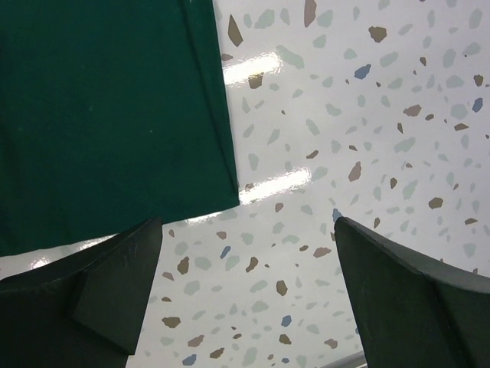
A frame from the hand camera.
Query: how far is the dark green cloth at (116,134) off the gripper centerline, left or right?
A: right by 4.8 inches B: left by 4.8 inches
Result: B: left by 4.8 inches
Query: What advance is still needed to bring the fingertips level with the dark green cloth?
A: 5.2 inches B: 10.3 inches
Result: A: 5.2 inches
